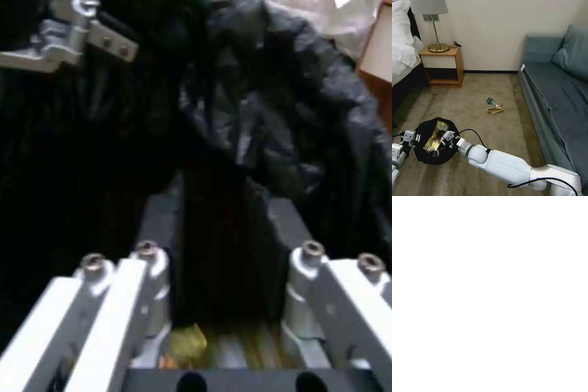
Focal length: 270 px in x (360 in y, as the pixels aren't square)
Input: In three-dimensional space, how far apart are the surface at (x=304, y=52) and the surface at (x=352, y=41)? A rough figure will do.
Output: 38 inches.
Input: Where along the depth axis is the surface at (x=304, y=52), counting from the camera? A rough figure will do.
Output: 6 inches.
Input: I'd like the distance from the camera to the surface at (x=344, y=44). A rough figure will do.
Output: 36 inches.
